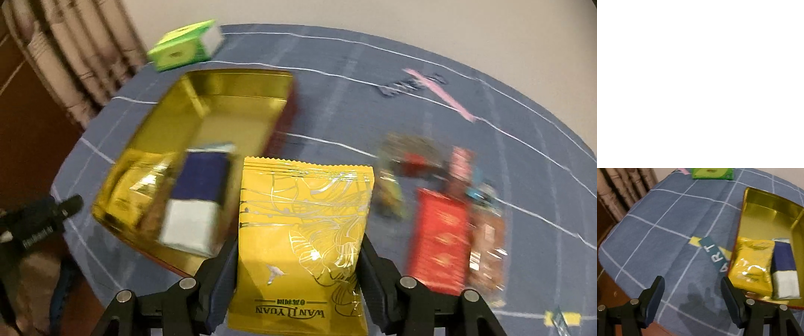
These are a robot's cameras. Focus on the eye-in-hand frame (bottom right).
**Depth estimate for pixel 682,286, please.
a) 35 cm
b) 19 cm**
b) 19 cm

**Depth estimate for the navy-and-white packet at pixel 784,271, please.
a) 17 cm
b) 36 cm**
a) 17 cm

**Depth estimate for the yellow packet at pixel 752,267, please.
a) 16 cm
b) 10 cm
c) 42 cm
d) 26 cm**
a) 16 cm

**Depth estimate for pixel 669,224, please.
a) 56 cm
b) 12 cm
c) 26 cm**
c) 26 cm

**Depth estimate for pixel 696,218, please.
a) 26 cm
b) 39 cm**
a) 26 cm

